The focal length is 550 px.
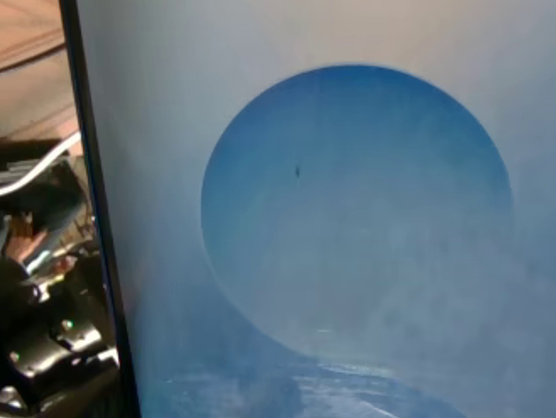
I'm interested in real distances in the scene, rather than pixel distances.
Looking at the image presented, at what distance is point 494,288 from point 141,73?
5.7 centimetres

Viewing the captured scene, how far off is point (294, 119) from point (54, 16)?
35.0 cm

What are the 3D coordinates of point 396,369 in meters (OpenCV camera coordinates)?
(0.018, 0.024, 0.082)

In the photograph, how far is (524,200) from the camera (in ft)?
0.23

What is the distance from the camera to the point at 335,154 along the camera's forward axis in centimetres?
7.4

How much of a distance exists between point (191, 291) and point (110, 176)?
0.78 inches

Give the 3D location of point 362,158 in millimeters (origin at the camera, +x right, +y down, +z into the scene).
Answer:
(12, -7, 73)

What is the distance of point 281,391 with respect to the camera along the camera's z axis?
0.09m

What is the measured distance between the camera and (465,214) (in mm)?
73

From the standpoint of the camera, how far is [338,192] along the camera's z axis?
75 millimetres

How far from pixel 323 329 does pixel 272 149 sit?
0.03 m

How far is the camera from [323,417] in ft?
0.28

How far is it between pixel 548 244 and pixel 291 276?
37 millimetres

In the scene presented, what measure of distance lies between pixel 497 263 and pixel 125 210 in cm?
5.3

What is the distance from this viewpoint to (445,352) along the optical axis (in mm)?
80

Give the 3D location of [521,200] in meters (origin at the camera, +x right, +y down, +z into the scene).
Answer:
(0.033, -0.001, 0.071)

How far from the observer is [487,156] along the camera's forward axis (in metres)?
0.07

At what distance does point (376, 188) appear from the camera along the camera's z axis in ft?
0.24
